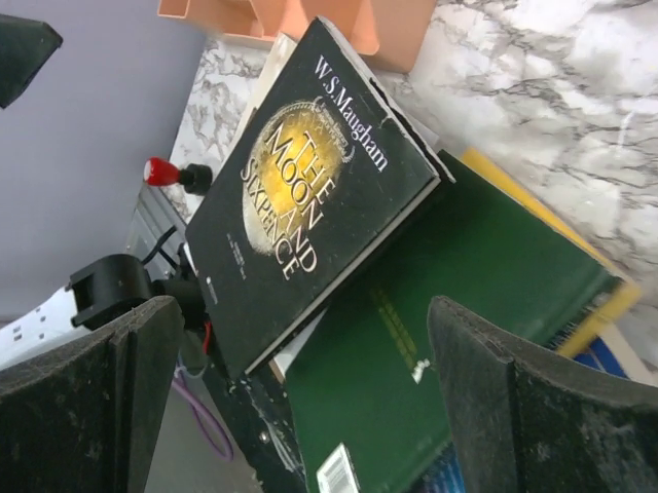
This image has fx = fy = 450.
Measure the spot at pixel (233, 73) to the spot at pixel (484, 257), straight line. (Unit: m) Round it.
0.44 metres
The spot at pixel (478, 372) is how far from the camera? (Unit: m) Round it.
0.10 metres
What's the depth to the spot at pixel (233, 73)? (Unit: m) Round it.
0.55 metres
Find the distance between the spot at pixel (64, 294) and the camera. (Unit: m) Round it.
0.46 metres
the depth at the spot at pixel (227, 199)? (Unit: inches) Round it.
14 inches
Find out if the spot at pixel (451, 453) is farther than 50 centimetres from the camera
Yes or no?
no
